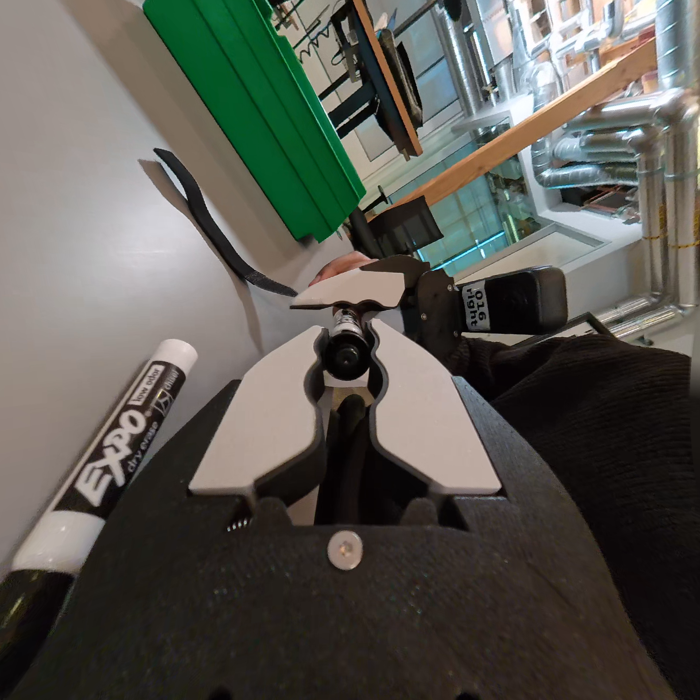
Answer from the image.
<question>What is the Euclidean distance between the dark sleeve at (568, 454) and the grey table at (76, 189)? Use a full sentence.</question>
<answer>The direct distance between the dark sleeve at (568, 454) and the grey table at (76, 189) works out to 40.1 centimetres.</answer>
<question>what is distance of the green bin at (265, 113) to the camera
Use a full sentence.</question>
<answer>The range from the camera to the green bin at (265, 113) is 32.9 centimetres.</answer>
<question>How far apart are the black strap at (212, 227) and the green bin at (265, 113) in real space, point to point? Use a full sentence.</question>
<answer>In the real scene, the black strap at (212, 227) and the green bin at (265, 113) are separated by 18.9 centimetres, point to point.</answer>
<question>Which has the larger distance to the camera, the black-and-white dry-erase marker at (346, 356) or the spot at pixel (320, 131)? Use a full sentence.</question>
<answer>Comparing the spot at pixel (320, 131) and the black-and-white dry-erase marker at (346, 356), the more distant object is the spot at pixel (320, 131).</answer>
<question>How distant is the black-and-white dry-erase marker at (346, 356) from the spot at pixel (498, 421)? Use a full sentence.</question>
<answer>In the real scene, the spot at pixel (498, 421) and the black-and-white dry-erase marker at (346, 356) are separated by 5.4 centimetres, point to point.</answer>
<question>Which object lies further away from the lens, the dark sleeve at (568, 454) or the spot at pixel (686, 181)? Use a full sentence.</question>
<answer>Of the dark sleeve at (568, 454) and the spot at pixel (686, 181), the camera is farther from the spot at pixel (686, 181).</answer>
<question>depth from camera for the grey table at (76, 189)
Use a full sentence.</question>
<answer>Along the camera's viewing axis, the grey table at (76, 189) is 15.1 centimetres out.</answer>
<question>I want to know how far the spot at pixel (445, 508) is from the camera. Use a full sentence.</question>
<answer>The spot at pixel (445, 508) has a depth from the camera of 6.3 centimetres.</answer>
